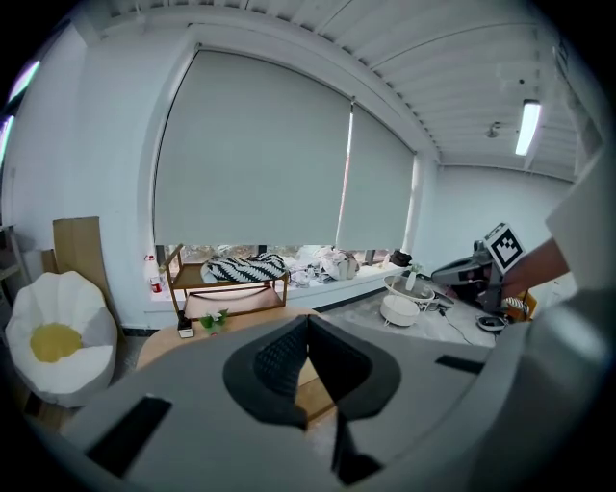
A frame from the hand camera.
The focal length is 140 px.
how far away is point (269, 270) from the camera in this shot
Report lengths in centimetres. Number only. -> 80.3
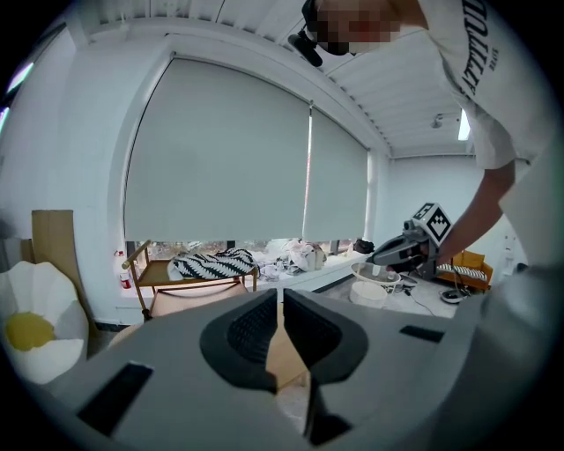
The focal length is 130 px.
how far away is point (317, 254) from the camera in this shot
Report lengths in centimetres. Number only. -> 150.4
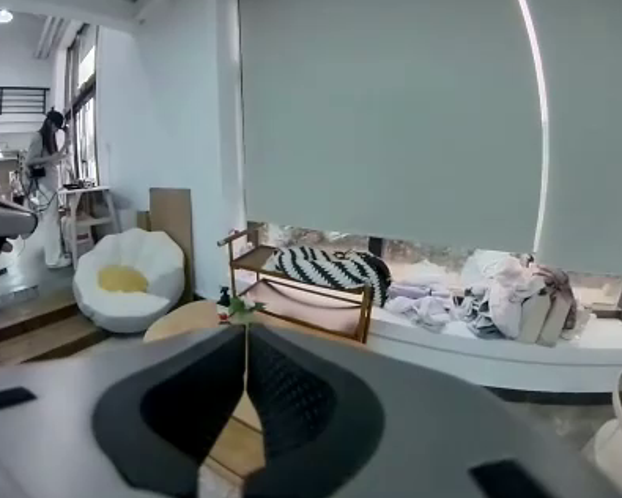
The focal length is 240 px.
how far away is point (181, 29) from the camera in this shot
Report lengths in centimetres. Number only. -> 116.9
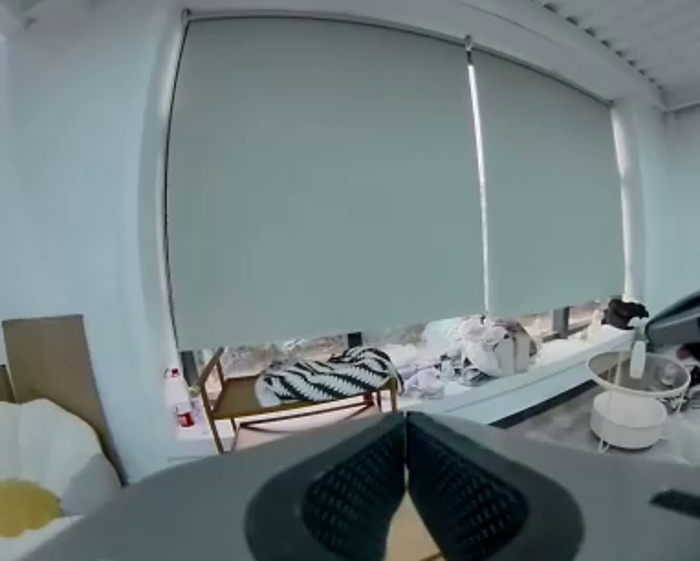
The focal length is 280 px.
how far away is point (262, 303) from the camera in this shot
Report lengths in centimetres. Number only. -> 137.0
